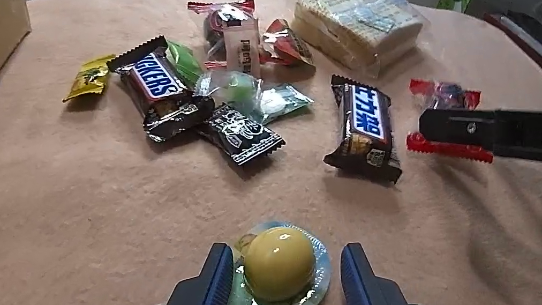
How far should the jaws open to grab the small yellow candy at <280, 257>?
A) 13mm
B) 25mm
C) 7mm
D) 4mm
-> B
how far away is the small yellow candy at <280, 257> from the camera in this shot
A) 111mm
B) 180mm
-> A
